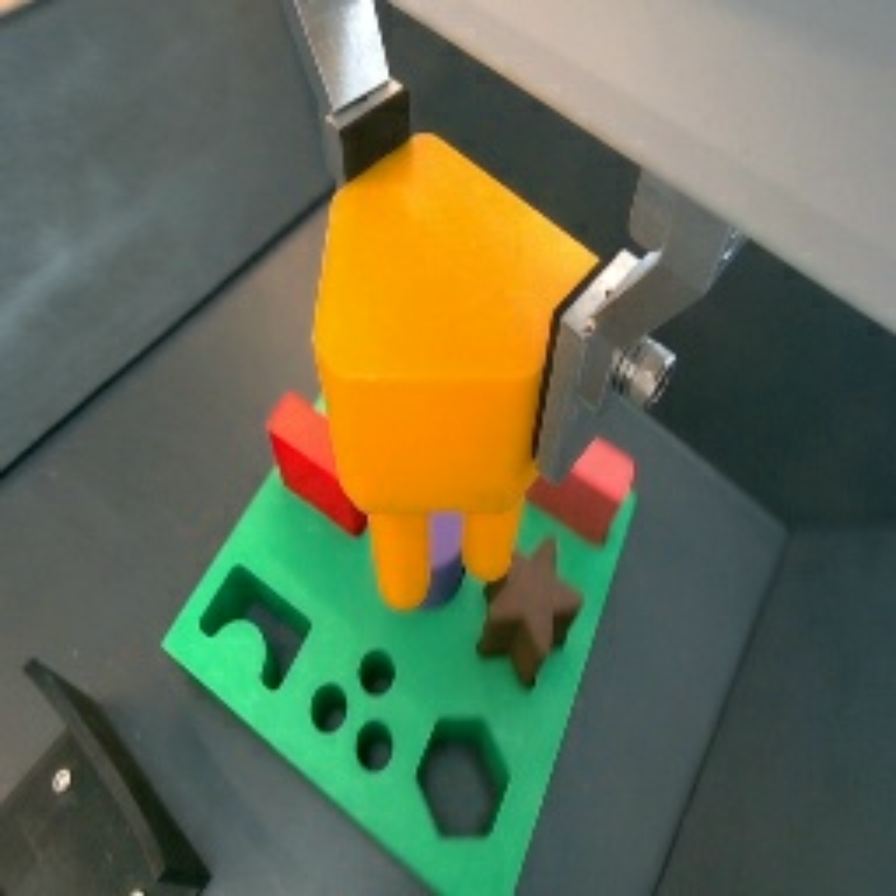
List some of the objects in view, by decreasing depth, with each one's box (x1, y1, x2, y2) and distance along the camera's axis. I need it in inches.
1. green shape sorting board: [164, 472, 634, 896]; 14.7 in
2. red block: [266, 392, 368, 536]; 13.1 in
3. red block: [528, 441, 634, 542]; 13.1 in
4. black metal bracket: [0, 658, 210, 896]; 12.8 in
5. purple cylinder block: [424, 511, 466, 609]; 12.4 in
6. brown star block: [480, 539, 581, 686]; 11.7 in

